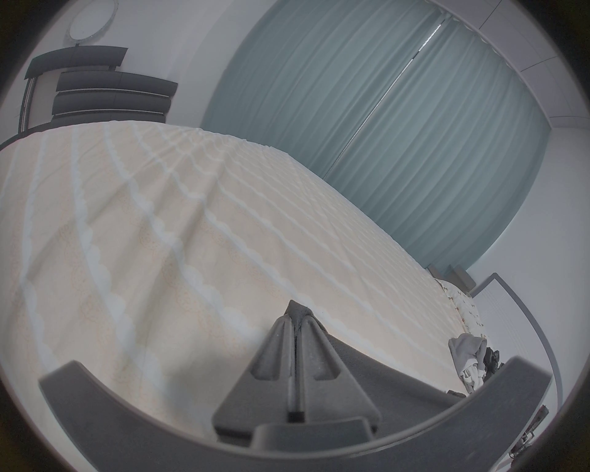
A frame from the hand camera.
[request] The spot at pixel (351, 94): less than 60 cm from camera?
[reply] nope
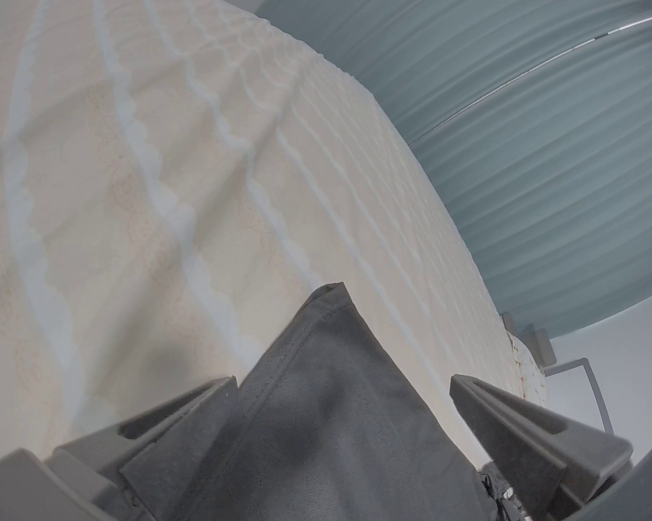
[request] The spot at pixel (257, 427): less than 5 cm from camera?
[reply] nope
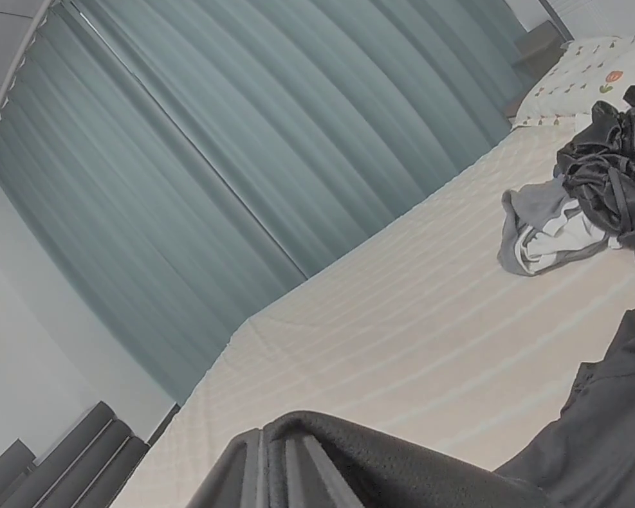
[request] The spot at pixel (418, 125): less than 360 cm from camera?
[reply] yep
